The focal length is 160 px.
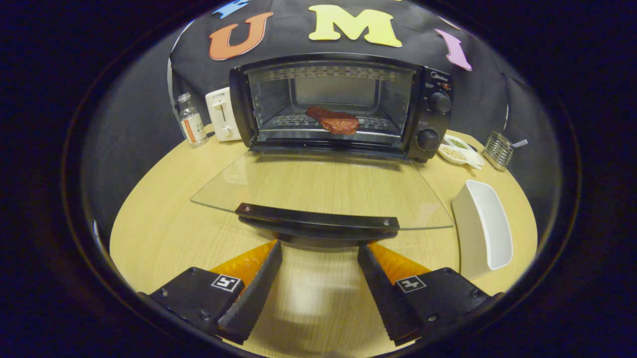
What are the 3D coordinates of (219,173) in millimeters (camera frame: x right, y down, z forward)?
(-182, -16, 240)

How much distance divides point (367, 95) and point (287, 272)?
1.491 ft

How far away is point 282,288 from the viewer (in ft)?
0.342

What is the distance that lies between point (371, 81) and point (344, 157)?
269 millimetres

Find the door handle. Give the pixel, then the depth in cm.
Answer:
[317,218], 11.1 cm

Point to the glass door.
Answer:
(323, 186)

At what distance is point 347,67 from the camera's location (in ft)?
0.687

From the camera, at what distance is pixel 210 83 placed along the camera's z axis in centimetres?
42.1

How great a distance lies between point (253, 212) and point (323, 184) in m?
0.120

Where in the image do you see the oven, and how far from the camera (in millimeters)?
(343,104), 384 millimeters

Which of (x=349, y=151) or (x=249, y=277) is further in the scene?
(x=349, y=151)

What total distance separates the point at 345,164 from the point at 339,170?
23 millimetres

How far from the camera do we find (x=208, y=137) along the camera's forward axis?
0.395 m

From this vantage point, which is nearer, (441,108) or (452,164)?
(441,108)

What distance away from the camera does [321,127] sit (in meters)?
0.257

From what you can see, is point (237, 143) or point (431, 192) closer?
point (431, 192)

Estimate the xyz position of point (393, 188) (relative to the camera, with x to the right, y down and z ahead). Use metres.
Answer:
(0.100, 0.012, 0.210)

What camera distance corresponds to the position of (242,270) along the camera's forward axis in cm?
8.4

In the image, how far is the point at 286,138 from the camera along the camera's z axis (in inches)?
10.01

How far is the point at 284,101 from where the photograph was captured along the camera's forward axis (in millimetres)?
335
